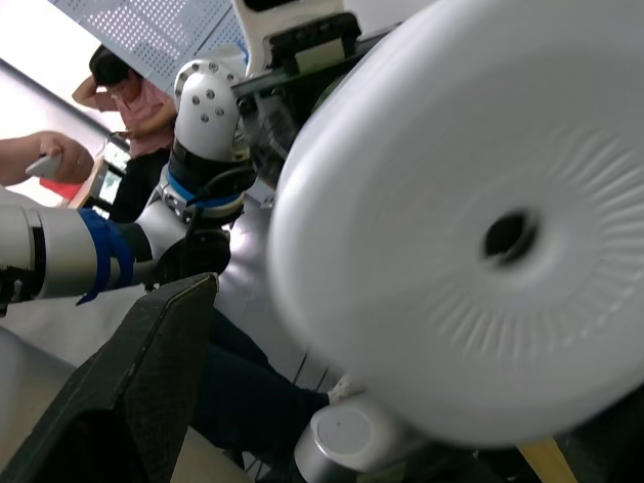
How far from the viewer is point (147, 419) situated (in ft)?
0.217

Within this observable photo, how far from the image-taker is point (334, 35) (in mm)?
141

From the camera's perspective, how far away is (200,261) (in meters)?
0.337

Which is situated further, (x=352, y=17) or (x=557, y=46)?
(x=352, y=17)

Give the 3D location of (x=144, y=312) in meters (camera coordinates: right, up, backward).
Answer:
(-0.034, -0.014, -0.077)

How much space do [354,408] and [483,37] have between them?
0.455 meters

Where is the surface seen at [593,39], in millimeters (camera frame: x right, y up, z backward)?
(49, 37, -72)

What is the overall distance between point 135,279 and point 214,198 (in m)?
0.089

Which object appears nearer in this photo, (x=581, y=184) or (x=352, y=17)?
(x=581, y=184)

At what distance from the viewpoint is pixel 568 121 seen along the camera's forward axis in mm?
68

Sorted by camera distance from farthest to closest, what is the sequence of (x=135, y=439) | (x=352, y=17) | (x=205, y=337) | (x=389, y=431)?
(x=389, y=431)
(x=352, y=17)
(x=205, y=337)
(x=135, y=439)

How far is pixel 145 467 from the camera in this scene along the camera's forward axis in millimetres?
67

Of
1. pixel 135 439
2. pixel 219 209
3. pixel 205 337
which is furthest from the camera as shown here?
pixel 219 209

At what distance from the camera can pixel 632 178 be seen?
65 millimetres

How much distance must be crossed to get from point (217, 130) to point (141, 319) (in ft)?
0.693

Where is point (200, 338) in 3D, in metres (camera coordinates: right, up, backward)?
(-0.027, -0.021, -0.088)

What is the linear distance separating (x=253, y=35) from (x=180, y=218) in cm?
20.4

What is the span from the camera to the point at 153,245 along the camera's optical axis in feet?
1.045

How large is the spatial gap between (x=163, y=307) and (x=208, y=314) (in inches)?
0.64

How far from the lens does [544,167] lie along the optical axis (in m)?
0.068

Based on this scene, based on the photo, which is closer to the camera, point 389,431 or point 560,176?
point 560,176

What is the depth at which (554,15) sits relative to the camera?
0.073m

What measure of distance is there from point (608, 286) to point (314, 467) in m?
0.438
